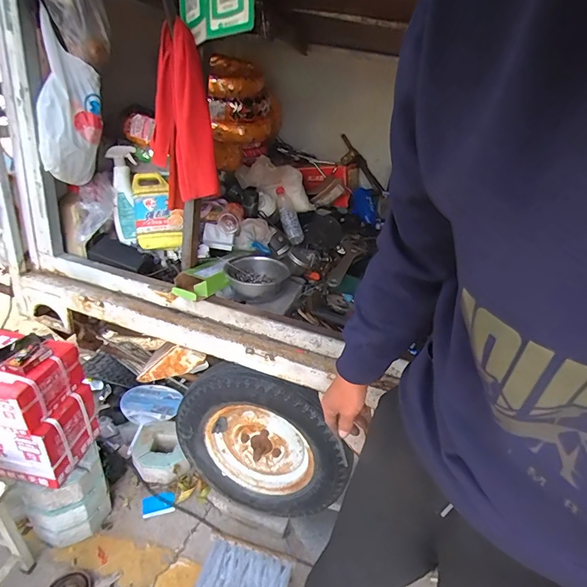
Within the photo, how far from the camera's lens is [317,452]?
102.4cm

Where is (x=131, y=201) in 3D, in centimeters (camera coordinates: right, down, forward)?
(-48.0, -27.4, 114.7)

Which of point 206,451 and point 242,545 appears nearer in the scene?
point 242,545

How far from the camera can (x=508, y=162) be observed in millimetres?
189

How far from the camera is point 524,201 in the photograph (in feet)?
0.60

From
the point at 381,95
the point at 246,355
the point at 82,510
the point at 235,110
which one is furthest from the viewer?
the point at 381,95

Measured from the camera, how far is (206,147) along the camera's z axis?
35.21 inches

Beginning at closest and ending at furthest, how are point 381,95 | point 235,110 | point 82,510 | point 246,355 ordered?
1. point 246,355
2. point 82,510
3. point 235,110
4. point 381,95

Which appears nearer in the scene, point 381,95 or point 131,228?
point 131,228

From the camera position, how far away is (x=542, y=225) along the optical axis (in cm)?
17.5

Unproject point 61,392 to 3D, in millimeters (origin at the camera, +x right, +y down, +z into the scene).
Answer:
(-587, 249, 977)

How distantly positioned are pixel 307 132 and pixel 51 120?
1.05 m

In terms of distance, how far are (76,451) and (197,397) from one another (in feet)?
1.20

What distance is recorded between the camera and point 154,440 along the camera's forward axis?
1340mm

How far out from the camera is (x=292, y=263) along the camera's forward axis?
4.107ft

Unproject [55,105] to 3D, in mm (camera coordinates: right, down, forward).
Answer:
(-582, -460, 948)

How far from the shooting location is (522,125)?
7.20 inches

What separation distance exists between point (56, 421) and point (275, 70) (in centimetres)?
146.5

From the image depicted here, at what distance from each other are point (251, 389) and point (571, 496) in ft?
2.78

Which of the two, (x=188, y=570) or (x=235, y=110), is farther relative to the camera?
(x=235, y=110)

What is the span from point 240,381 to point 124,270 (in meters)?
0.43

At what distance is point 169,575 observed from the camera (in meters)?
1.07

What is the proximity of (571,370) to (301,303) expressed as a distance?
96.8 centimetres
